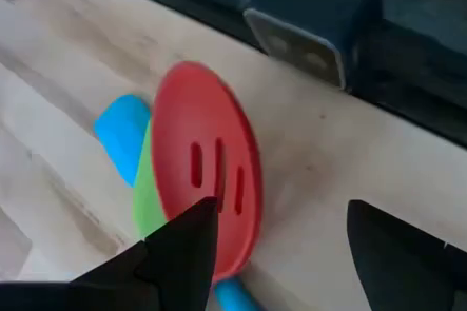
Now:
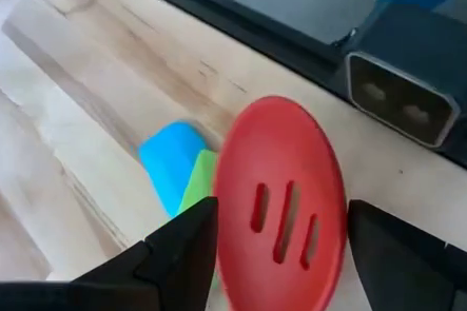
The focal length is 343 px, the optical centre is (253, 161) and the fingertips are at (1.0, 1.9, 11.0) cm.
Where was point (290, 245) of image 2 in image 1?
[225, 194]
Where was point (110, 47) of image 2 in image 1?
[56, 30]
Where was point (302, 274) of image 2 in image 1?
[236, 218]
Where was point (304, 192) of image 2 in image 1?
[229, 147]
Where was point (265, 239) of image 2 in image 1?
[205, 192]
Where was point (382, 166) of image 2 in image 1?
[305, 113]
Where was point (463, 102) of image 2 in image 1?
[341, 46]
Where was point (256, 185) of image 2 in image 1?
[190, 144]
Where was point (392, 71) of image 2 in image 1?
[278, 23]
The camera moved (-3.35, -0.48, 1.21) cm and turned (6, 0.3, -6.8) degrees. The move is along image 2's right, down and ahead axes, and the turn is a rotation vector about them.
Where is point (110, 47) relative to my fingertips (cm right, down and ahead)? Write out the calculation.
In image 1: (56, 30)
Lens distortion: small
Without the rotation = (56, 30) rotated by (-6, -0.3, 6.8) degrees = (75, 48)
Parallax in x = 75 - 110 = -35 px
Pixels from centre = 75 - 253 = -178 px
Depth = (focal length · move right - pixels from centre · move ahead) / parallax = (343 · (-3.35) - (-178) · 1.21) / (-35) = (-1149.05 - (-215.38)) / (-35) = -933.67 / (-35) = 26.7 cm
Right of the camera = (x - centre x) · depth / focal length = (110 - 253) · 26.7 / 343 = -11.1 cm
Down from the camera = (y - centre y) · depth / focal length = (47 - 161) · 26.7 / 343 = -8.9 cm
From the fingertips = (right, down, depth) - fingertips = (-11.1, -8.9, 26.7) - (1.0, 1.9, 11.0) = (-12.1, -10.8, 15.7) cm
Between the fingers? no
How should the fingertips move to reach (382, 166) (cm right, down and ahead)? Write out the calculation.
In image 1: (305, 113)
Lens distortion: small
Without the rotation = (305, 113) rotated by (-6, -0.3, 6.8) degrees = (306, 155)
Parallax in x = 306 - 382 = -76 px
Pixels from centre = 306 - 253 = 53 px
Depth = (focal length · move right - pixels from centre · move ahead) / parallax = (343 · (-3.35) - 53 · 1.21) / (-76) = (-1149.05 - 64.13) / (-76) = -1213.18 / (-76) = 16.0 cm
Right of the camera = (x - centre x) · depth / focal length = (382 - 253) · 16.0 / 343 = 6.0 cm
Down from the camera = (y - centre y) · depth / focal length = (166 - 161) · 16.0 / 343 = 0.2 cm
From the fingertips = (right, down, depth) - fingertips = (6.0, 0.2, 16.0) - (1.0, 1.9, 11.0) = (5.0, -1.7, 5.0) cm
Between the fingers? no
